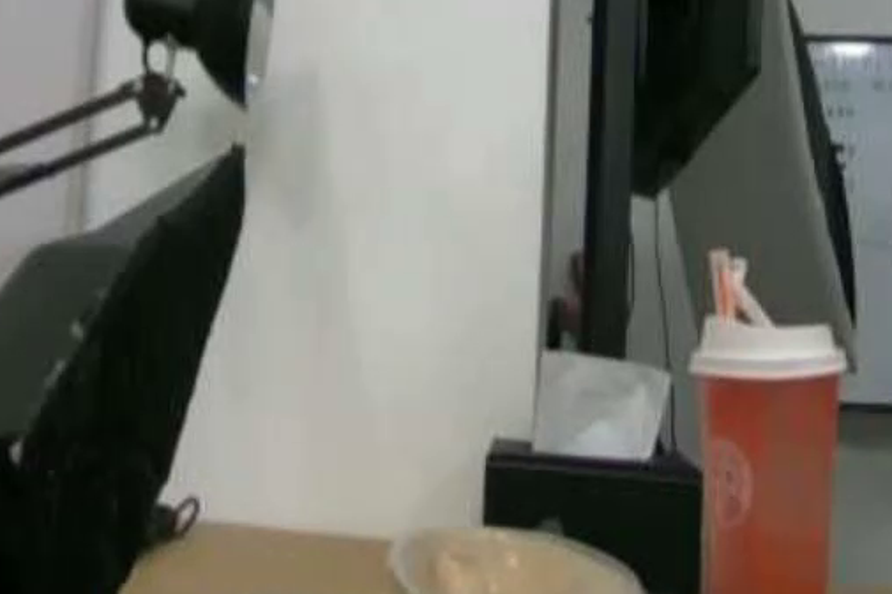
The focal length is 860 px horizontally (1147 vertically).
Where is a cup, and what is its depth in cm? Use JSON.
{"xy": [769, 375], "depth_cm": 47.9}
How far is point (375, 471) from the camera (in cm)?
95.0
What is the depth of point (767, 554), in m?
0.478
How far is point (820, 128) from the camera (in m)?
1.999
